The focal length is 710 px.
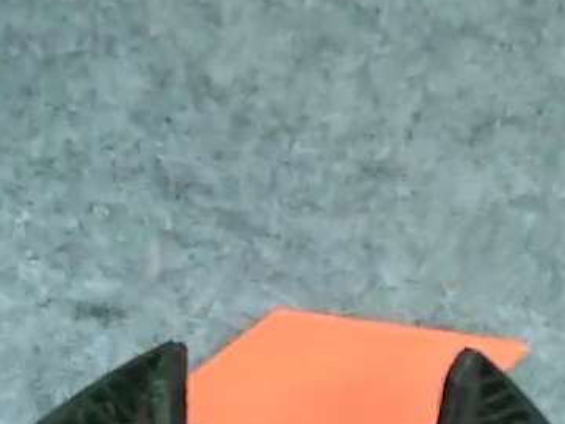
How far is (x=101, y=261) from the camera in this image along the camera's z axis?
0.145 m

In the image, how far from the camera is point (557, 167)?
0.148 meters

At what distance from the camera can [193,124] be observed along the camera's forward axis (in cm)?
14.7

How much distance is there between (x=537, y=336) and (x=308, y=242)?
4.9 centimetres

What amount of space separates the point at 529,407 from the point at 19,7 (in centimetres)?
12.4

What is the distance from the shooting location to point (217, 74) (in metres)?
0.148

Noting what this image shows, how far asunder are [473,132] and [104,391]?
0.296ft

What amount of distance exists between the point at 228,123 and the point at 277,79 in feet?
0.045

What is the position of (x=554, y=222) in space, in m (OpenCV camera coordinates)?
(0.055, 0.002, 0.147)

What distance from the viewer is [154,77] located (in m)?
0.148

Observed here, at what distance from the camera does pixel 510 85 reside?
0.149 m

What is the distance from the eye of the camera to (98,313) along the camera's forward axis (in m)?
0.144

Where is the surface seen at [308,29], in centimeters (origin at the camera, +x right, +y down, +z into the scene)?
(0.5, -3.8, 14.9)

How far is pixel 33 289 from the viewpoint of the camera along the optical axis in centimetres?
14.4

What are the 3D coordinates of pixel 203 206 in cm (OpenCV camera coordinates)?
(-1.6, -0.1, 14.6)

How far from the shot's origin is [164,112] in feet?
0.484

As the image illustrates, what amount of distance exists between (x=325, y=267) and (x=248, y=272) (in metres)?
0.016
